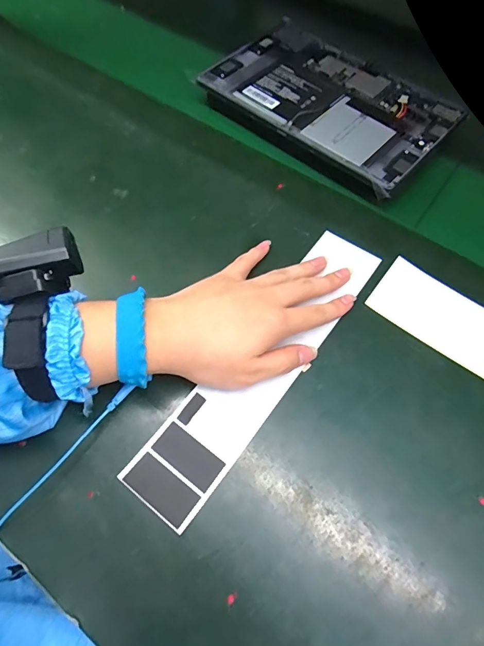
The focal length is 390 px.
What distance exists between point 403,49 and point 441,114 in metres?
0.190

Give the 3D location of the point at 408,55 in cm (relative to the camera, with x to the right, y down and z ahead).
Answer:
(22.5, -36.3, 53.5)

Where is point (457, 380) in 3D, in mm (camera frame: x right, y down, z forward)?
(164, 44, 300)

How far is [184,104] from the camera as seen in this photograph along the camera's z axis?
0.488 m

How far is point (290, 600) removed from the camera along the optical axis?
0.796ft

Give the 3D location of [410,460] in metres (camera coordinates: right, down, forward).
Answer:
(0.118, 0.096, 0.277)

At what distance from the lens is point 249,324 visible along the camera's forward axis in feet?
0.902

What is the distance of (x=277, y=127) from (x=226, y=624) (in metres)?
0.422

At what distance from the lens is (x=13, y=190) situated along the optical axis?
1.313 ft

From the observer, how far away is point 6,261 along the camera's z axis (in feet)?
0.853

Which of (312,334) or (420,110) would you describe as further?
(420,110)

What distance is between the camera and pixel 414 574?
0.814ft

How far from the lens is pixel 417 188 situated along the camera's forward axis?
401mm

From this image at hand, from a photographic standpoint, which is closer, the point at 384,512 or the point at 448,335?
the point at 384,512

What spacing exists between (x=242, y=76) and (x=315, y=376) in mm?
357

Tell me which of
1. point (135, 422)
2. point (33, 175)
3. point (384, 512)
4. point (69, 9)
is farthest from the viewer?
point (69, 9)

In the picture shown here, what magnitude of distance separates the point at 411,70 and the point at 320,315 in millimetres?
434

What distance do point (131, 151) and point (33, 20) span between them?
12.26 inches

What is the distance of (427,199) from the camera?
1.297 ft

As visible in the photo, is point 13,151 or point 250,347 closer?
point 250,347

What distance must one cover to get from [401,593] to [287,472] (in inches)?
3.80

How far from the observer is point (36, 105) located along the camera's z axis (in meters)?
0.454

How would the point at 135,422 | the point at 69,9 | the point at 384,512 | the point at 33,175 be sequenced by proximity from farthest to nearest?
the point at 69,9 > the point at 33,175 > the point at 135,422 > the point at 384,512
